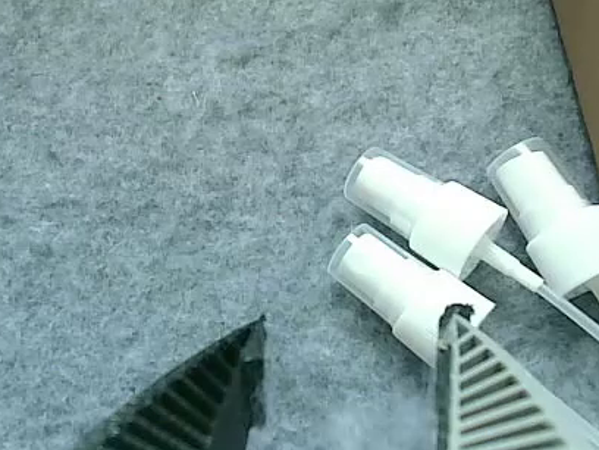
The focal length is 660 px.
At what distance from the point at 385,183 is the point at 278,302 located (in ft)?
0.150

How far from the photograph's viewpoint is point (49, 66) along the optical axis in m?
0.229

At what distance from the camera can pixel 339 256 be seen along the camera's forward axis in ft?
0.585

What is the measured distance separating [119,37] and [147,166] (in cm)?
5.1

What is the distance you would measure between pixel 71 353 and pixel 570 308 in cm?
13.8

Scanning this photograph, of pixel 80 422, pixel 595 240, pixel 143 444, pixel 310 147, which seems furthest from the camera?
pixel 310 147

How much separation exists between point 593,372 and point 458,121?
8.1cm

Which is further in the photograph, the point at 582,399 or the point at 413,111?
the point at 413,111

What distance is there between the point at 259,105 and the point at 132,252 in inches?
2.41

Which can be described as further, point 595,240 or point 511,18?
point 511,18

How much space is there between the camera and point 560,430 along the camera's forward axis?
0.092 meters

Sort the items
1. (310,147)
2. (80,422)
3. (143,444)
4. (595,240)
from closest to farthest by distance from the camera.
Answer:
(143,444)
(595,240)
(80,422)
(310,147)

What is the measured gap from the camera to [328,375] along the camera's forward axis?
0.182m

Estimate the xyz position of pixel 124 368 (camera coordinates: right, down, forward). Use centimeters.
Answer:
(-5.1, 4.1, 18.9)

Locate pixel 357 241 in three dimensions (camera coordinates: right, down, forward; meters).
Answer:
(0.015, 0.005, 0.177)

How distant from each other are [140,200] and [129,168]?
1.2 centimetres

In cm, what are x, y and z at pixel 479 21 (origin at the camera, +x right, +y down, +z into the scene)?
(5.7, -6.4, 21.4)

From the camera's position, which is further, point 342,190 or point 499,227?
point 342,190

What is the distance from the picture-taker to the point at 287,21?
0.223 meters

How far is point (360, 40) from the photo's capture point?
8.54 inches

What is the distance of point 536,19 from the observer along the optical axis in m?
0.212

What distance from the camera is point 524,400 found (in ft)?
0.328

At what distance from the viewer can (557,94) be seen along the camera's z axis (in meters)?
0.202
